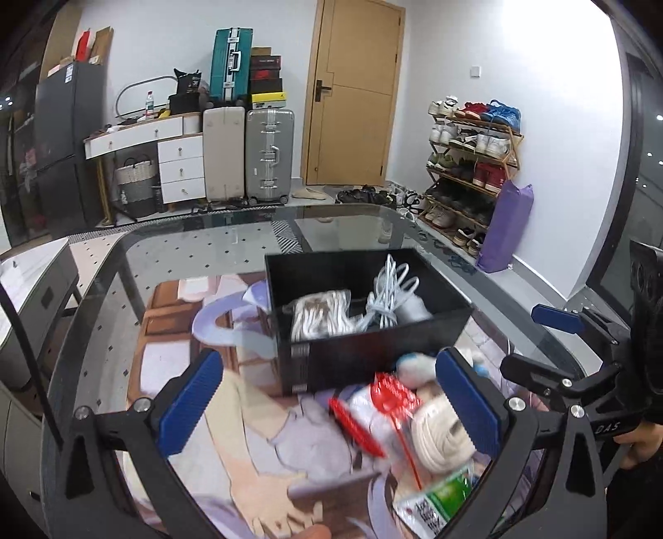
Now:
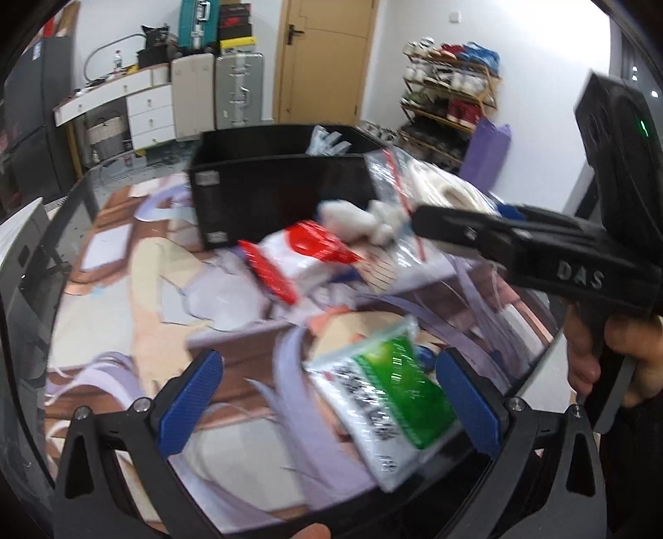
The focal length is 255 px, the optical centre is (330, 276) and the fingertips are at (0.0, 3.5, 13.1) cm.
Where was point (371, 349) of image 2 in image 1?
[441, 488]
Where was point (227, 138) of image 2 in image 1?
[294, 265]
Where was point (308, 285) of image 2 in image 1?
[391, 439]
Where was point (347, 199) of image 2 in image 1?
[422, 350]
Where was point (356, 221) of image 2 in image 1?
[428, 373]
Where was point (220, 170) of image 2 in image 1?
[311, 343]
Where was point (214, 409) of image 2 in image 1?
out of view
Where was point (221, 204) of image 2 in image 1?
[308, 366]
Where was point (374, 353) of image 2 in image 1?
[442, 491]
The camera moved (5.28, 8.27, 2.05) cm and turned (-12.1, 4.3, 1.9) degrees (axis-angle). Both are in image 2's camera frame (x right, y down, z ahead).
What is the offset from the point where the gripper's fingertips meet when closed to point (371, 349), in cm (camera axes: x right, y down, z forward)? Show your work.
Same point in image 1: (441, 488)
Lens distortion: too large to triangulate
Depth ≈ 14.3 cm
Right of the camera ≈ 2.4 cm
Down from the camera ≈ 4.3 cm
From the fingertips = (right, down, depth) − fingertips = (2.4, 4.3, 14.3) − (0.0, 3.5, 13.1) = (2.4, 0.8, 1.2) cm
Between the fingers? maybe
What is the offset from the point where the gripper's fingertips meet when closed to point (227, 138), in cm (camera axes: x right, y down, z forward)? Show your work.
Same point in image 1: (294, 265)
Lens distortion: too large to triangulate
Depth ≈ 22.9 cm
Right of the camera ≈ -11.0 cm
Down from the camera ≈ -14.7 cm
From the fingertips = (right, down, depth) − fingertips = (-11.0, -14.7, 22.9) − (0.0, 3.5, 13.1) = (-11.0, -18.2, 9.8) cm
Between the fingers? no
